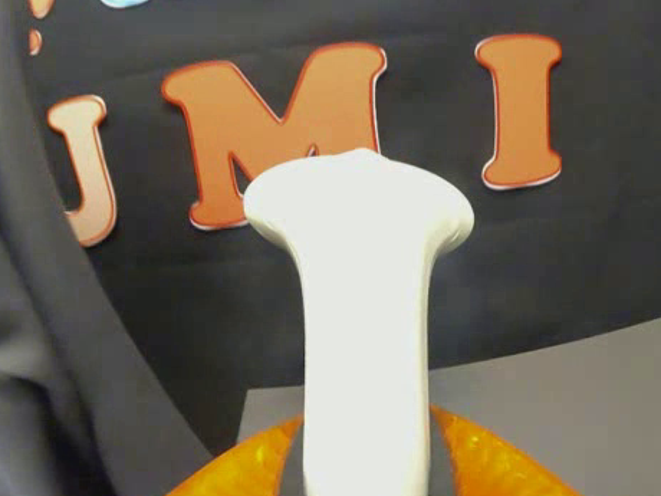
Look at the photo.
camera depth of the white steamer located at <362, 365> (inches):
5.0
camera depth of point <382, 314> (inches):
5.4
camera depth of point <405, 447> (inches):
4.3
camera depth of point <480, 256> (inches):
37.3
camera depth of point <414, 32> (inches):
29.8
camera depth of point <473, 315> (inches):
39.6
